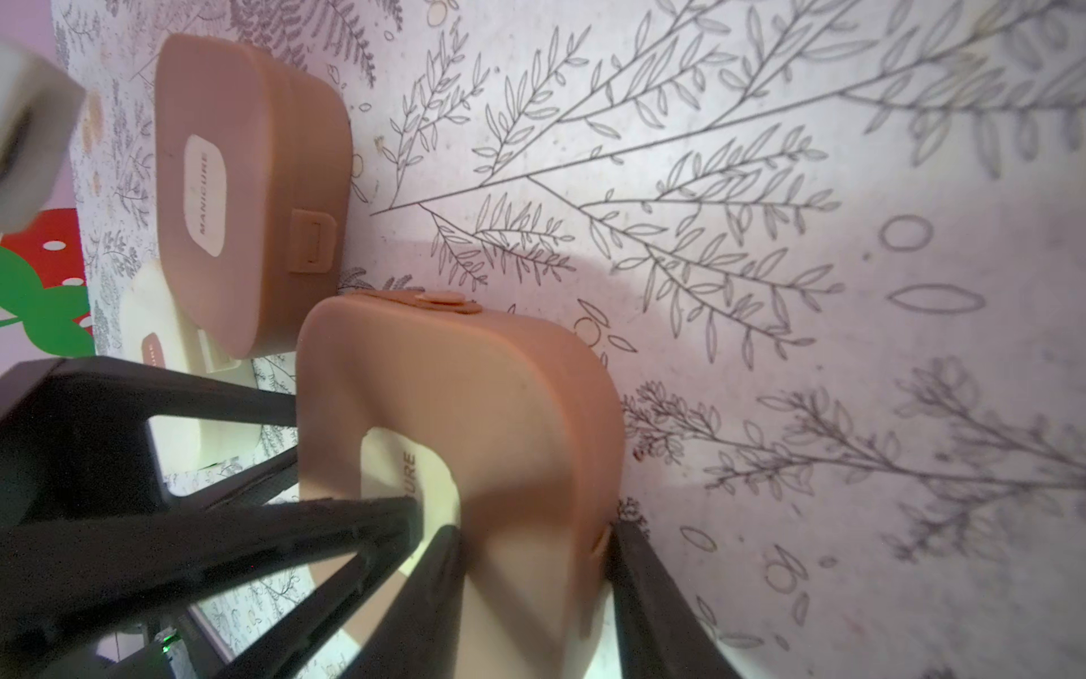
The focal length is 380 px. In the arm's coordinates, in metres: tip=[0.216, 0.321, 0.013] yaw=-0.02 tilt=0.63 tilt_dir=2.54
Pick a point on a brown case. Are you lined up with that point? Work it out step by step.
Brown case: at (250, 123)
Spot straight below the gripper: (539, 552)
Error right in the image ≈ -0.104 m
Error up in the image ≈ 0.110 m
Image right, in the arm's axes = (cos(yaw), sin(yaw)) = (cos(-0.02), sin(-0.02)) = (1.000, -0.020)
Image up, in the arm's axes = (-sin(yaw), cos(yaw)) = (0.020, 1.000)
Move = error right · image right + error up · image up = -0.104 · (1.000, -0.020) + 0.110 · (0.020, 1.000) = (-0.102, 0.112) m
Goal = tip + move = (0.216, 0.321) + (-0.102, 0.112) = (0.114, 0.433) m
Distance to move = √((-0.102)² + 0.112²) = 0.151 m
Lined up (within 0.02 m)? 0.151 ≥ 0.02, so no
